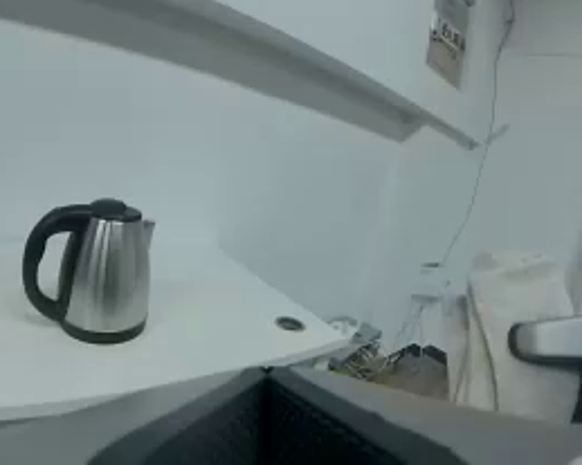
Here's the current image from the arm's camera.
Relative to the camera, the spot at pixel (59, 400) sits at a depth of 0.35 m.
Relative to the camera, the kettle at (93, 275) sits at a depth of 0.46 m.
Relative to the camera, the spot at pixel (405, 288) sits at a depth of 1.84 m.
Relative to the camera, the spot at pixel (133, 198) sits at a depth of 0.89 m.
